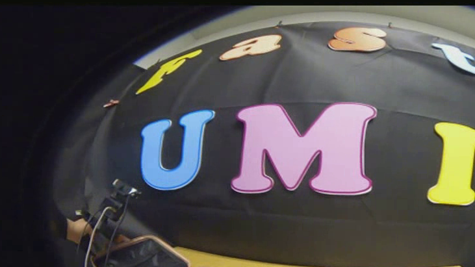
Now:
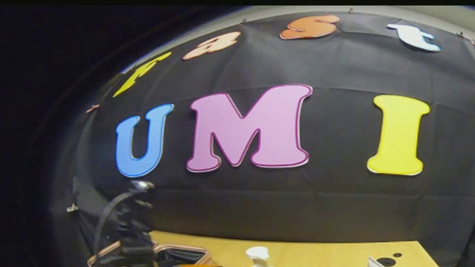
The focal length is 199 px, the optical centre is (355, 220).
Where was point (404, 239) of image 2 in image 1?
[449, 264]
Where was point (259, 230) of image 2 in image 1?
[311, 256]
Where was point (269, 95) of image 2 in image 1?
[331, 113]
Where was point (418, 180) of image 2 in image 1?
[469, 209]
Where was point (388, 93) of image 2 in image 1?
[446, 121]
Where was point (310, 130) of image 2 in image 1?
[374, 155]
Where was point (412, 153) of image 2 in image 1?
[468, 183]
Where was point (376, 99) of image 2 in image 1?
[437, 127]
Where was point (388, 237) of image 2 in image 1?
[436, 263]
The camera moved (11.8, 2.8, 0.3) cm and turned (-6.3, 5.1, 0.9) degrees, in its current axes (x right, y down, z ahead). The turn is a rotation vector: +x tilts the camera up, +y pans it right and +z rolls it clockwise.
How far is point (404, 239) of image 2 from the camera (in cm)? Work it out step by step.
Same point in image 1: (449, 264)
Lens distortion: too large to triangulate
Depth ≈ 64.7 cm
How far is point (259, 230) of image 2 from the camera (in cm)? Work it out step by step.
Same point in image 1: (311, 256)
Lens distortion: too large to triangulate
Depth ≈ 57.1 cm
